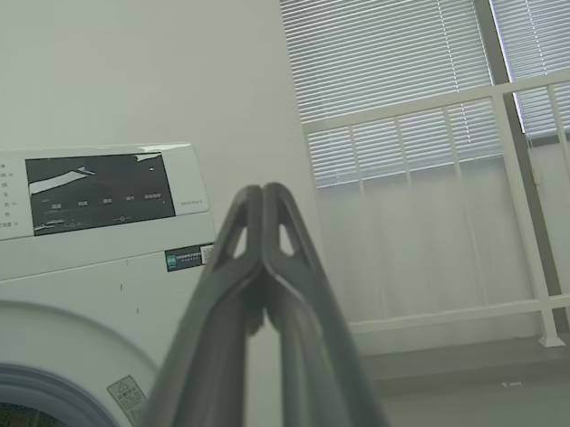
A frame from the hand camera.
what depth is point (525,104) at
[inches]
66.2 inches
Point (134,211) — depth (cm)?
50.9 centimeters
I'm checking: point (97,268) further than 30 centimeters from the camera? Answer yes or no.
Yes
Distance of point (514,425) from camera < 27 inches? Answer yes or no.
No
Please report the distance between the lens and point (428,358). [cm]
183.3 centimeters
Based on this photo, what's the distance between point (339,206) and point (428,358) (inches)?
27.4 inches
